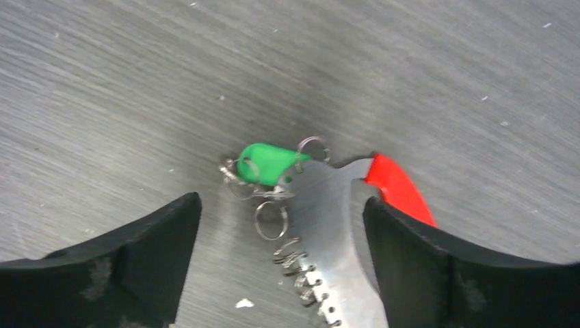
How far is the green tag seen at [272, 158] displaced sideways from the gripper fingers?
Left by 0.2 inches.
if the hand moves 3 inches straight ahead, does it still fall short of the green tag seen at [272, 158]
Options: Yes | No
No
